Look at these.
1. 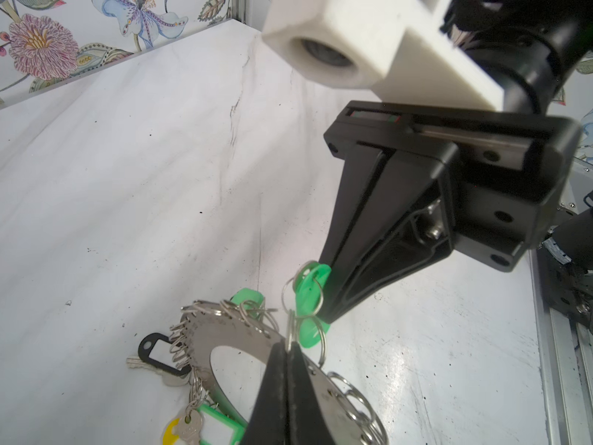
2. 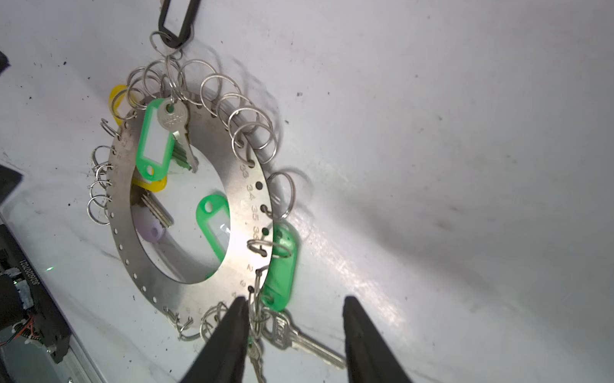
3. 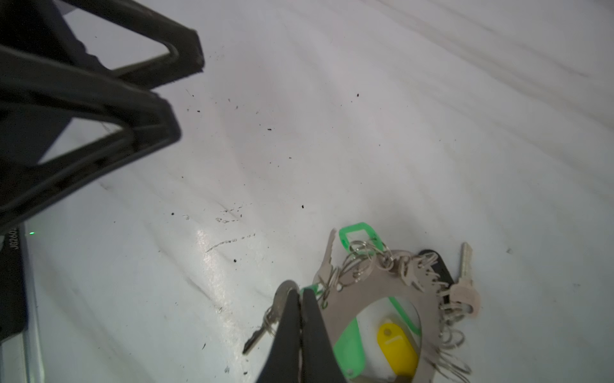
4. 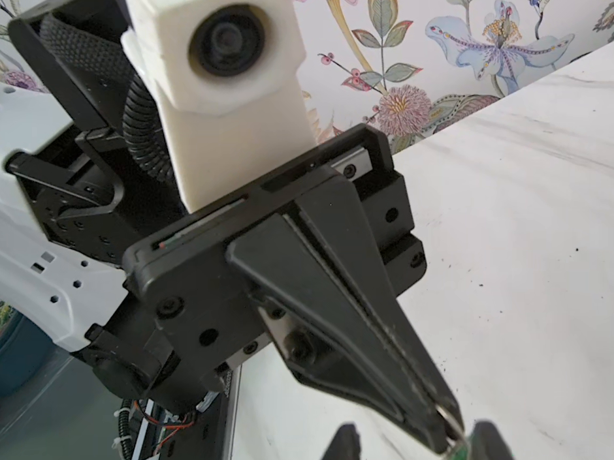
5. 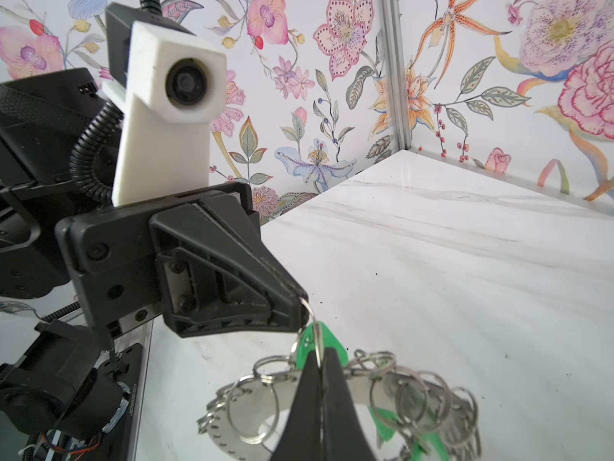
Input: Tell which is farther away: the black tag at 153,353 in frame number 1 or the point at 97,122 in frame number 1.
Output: point at 97,122 in frame number 1
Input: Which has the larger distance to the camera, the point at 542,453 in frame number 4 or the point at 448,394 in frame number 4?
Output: point at 542,453 in frame number 4
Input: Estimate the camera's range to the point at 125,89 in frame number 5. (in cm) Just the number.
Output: 11.9
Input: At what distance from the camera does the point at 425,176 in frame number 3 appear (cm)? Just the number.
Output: 20.2
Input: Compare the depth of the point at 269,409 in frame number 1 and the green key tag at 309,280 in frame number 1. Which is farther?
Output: green key tag at 309,280 in frame number 1
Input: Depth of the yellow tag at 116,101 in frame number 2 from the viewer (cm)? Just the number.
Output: 17.7
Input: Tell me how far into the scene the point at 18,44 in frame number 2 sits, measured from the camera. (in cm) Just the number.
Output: 22.7
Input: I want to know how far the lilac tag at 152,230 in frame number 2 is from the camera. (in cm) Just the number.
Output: 19.0
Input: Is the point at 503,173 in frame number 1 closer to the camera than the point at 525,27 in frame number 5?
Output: Yes.
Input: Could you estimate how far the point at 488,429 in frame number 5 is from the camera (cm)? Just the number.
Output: 23.9
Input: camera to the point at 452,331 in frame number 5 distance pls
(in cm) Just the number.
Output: 31.4
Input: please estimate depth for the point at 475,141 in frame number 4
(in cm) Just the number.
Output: 57.6
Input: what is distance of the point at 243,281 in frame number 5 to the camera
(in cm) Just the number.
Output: 11.5
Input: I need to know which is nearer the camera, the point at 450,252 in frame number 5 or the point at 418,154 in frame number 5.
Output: point at 450,252 in frame number 5
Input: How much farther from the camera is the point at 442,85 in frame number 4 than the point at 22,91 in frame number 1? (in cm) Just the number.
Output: 30.8
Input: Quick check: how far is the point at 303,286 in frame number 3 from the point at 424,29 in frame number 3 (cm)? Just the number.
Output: 28.4
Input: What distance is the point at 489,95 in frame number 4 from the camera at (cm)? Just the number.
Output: 66.6
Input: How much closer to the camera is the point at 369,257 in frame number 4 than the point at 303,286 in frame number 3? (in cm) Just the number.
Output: 5.8
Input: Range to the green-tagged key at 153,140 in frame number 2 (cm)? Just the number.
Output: 15.2
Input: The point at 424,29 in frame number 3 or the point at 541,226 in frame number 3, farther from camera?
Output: point at 424,29 in frame number 3
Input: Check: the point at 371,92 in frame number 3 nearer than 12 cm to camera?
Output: No.
